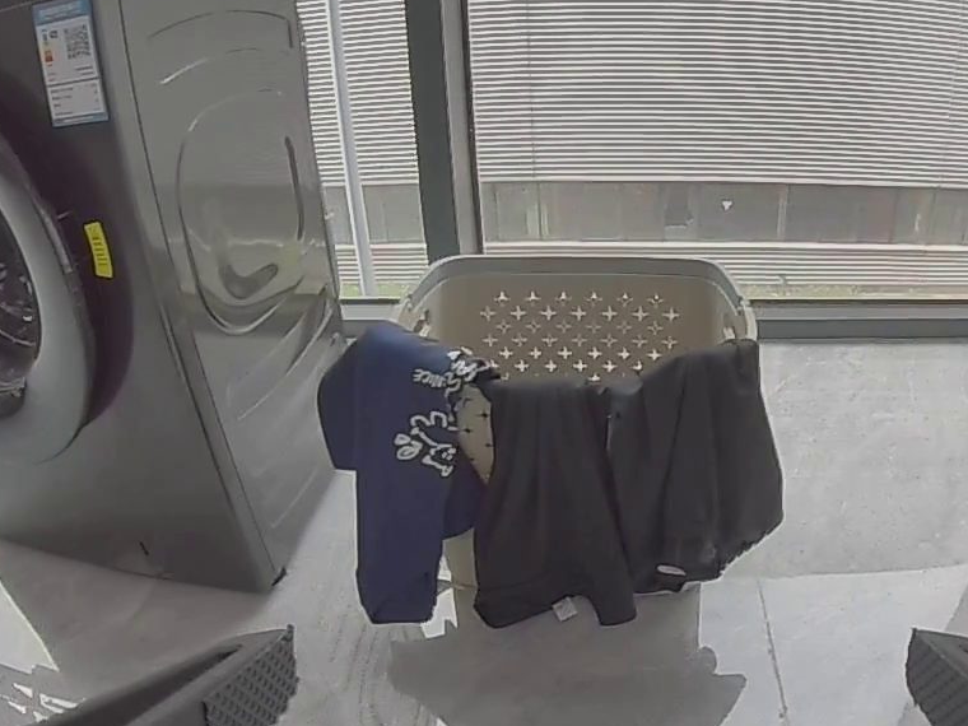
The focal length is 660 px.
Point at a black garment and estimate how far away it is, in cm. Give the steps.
Position in the image: (697, 471)
Edges: (613, 482), (776, 451)
Span in the image = √((776 - 613)² + (482 - 451)²) = 166 px
Actual span ≈ 16.1 cm
Distance = focal length × actual span / span in the image = 660 × 16.1 / 166 = 64.0 cm
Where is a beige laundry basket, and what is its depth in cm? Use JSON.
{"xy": [577, 316], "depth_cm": 87.5}
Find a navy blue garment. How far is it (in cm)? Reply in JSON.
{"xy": [391, 390], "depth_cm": 61.8}
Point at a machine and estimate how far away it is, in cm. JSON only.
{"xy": [51, 84], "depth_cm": 47.3}
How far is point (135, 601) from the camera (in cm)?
73.5
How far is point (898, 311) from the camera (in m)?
1.381
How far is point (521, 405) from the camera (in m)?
0.624
